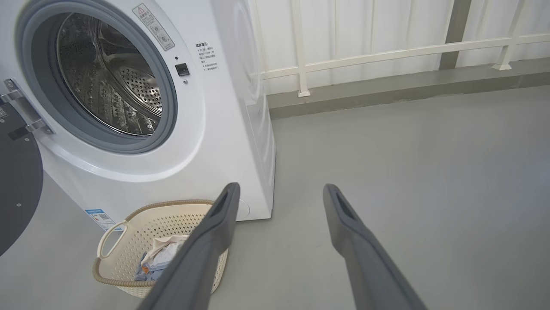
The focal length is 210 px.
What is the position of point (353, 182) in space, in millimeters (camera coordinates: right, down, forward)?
(260, 86, 695)

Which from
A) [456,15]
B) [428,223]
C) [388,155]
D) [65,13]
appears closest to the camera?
[65,13]

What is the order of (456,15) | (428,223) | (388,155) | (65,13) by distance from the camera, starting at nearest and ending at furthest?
(65,13) < (428,223) < (388,155) < (456,15)

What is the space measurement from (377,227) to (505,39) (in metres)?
1.289

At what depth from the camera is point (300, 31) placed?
40.82 inches

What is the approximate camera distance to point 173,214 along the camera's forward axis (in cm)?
58.4

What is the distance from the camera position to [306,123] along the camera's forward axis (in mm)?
1100

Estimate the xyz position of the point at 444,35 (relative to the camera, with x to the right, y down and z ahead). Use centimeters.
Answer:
(88.5, -62.9, 104.9)

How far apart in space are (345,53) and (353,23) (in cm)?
14.3

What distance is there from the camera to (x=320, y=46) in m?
1.124

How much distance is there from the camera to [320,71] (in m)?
1.257

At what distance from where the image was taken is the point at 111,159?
0.518 metres

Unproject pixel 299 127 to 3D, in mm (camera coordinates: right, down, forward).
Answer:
(128, -144, 1082)

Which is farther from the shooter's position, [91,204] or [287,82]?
[287,82]

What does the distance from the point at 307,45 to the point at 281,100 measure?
12.44 inches

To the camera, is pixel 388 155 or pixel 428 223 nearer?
pixel 428 223

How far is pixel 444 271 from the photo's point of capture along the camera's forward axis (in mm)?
431

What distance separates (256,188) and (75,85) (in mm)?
500

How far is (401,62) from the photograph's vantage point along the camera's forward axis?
119.8 centimetres

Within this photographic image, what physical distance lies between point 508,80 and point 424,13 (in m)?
0.551

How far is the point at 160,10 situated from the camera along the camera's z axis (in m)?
0.333

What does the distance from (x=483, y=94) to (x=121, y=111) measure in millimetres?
1557

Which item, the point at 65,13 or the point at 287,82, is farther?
the point at 287,82
